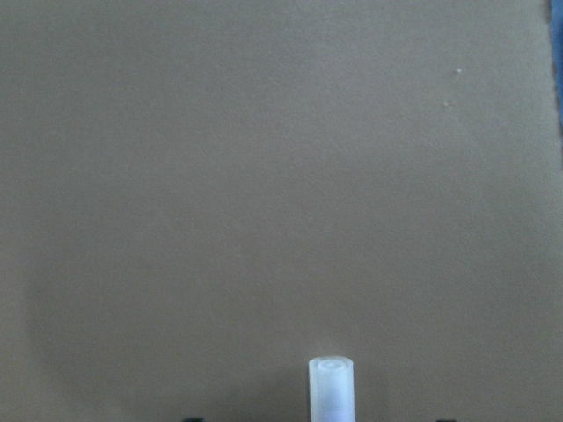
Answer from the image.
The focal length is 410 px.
> The spot at x=110, y=133 is how far from the camera?
1) 0.33 m
2) 0.07 m
3) 0.16 m
3
> Report the point-to-point distance between the spot at x=110, y=133 and the spot at x=140, y=15.
1) 0.05 m
2) 0.02 m
3) 0.01 m
1
> What distance is the spot at x=372, y=31 from the camera at?
1) 0.15 m
2) 0.08 m
3) 0.29 m
1
> Depth of the spot at x=337, y=233 from the viewer?
1) 0.15 m
2) 0.09 m
1
> depth of the spot at x=140, y=15
1) 0.29 m
2) 0.16 m
3) 0.55 m
2
